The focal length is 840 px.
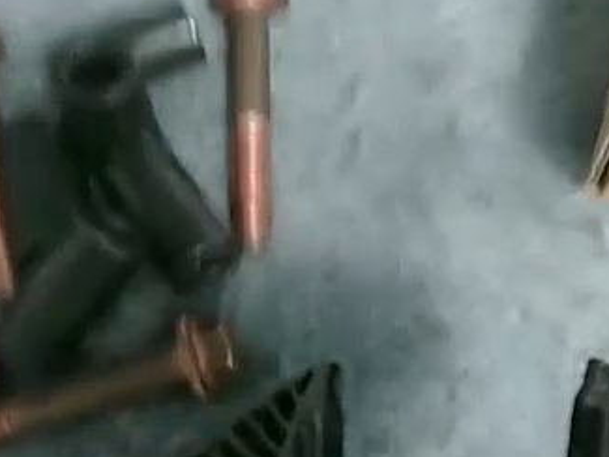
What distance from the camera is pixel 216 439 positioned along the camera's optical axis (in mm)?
109

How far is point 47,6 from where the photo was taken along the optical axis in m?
0.223

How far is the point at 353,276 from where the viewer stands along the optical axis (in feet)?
0.611

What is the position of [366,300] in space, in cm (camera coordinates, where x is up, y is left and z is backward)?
(-1.6, -1.3, -18.4)

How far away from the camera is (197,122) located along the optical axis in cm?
20.7

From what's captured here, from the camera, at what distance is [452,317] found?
18.0cm

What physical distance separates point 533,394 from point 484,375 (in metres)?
0.011

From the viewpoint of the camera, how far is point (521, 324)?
0.178 metres

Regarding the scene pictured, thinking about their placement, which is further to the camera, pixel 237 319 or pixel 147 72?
pixel 147 72

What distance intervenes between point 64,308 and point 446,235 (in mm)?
82

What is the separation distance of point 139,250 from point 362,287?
1.89 inches

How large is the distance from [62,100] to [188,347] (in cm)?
6.5

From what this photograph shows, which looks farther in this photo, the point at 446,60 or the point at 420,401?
the point at 446,60

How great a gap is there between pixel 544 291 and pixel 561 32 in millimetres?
70

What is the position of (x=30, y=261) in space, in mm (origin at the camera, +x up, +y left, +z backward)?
(-7, 59, -192)

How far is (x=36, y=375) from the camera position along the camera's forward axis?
18.2 centimetres

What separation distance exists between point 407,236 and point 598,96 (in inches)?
2.36

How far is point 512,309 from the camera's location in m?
0.179

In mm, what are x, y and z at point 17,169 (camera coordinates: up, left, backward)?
(13, 65, -202)

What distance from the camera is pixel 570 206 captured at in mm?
188

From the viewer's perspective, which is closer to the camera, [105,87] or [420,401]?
[420,401]
